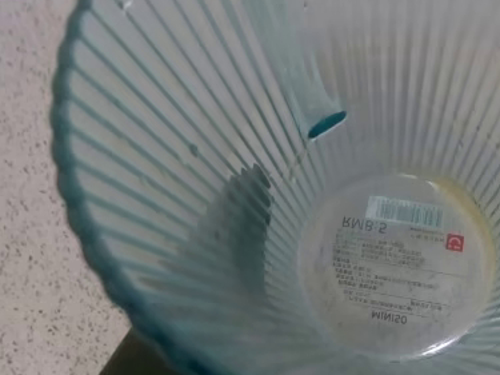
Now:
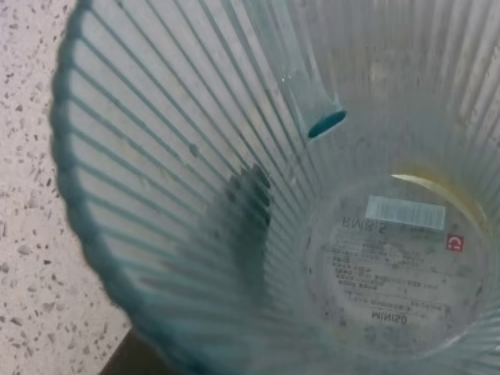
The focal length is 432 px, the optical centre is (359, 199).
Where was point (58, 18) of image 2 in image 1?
hidden
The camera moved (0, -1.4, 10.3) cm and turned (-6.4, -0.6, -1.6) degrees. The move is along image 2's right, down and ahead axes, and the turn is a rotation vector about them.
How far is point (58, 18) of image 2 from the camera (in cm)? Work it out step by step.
Match in image 1: hidden, so can't triangulate
Depth by eye ≈ 20.1 cm
